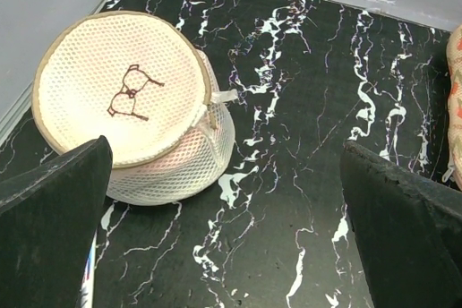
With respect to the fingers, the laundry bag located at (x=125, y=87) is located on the left.
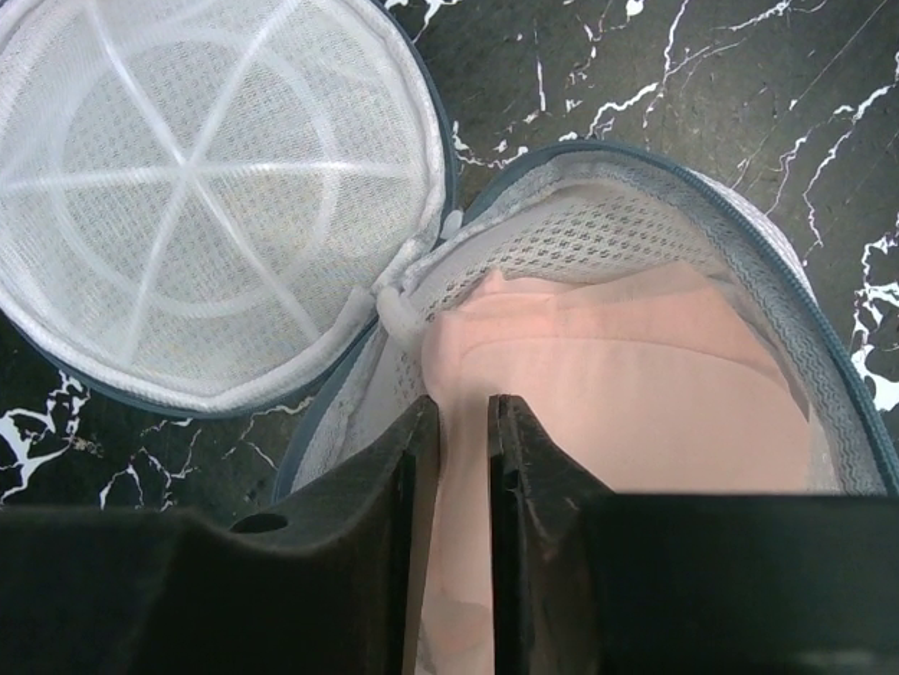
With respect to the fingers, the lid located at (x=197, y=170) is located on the left.
